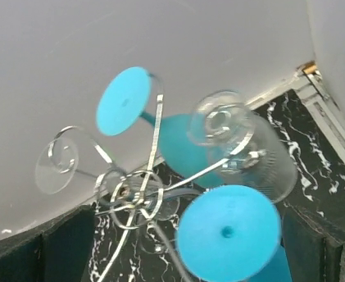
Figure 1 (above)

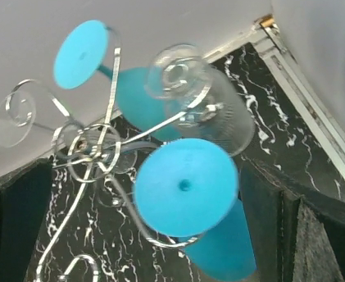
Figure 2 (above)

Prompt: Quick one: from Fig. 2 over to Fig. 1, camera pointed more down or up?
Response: up

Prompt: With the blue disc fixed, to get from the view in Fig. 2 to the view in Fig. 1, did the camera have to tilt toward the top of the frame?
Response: yes

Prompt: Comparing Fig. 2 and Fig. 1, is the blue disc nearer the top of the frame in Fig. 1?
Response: no

